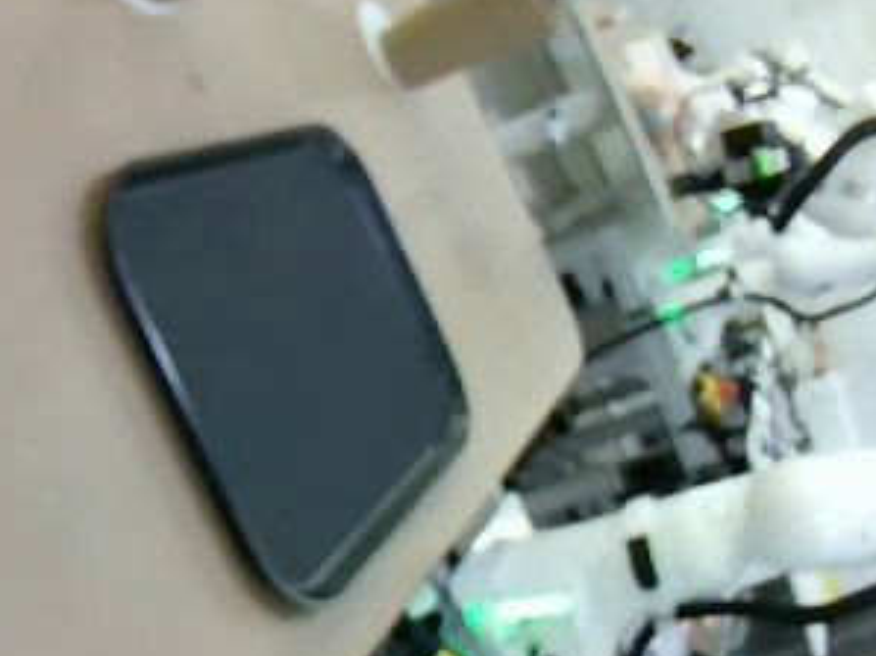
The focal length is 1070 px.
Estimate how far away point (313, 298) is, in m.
0.692
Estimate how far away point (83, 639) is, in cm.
44.1
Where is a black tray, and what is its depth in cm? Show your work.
Position in the image: (268, 286)
Edge pixels: (203, 152), (384, 535)
Size in the image = √((384 - 203)² + (535 - 152)²) = 424 px
Physical size ≈ 26.2 cm
Depth = focal length · physical size / size in the image = 1070 · 26.2 / 424 = 66.1 cm
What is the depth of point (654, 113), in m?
2.137
